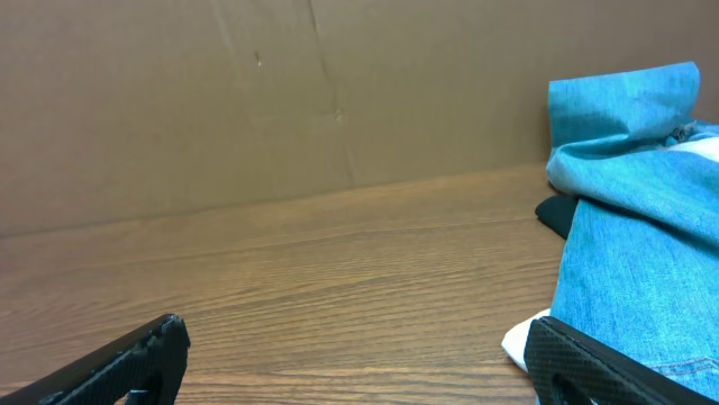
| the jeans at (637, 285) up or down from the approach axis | down |
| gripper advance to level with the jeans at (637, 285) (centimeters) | 16.8 |
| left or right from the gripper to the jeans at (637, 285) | right |
